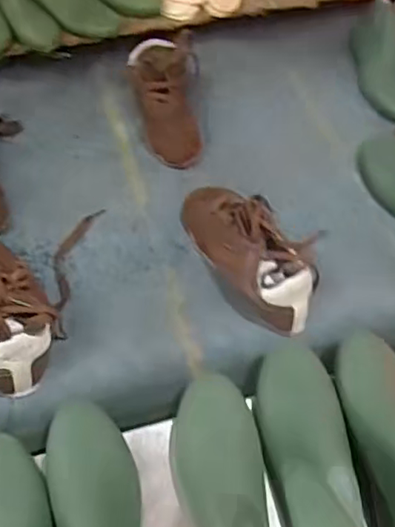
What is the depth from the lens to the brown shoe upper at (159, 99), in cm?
93.2
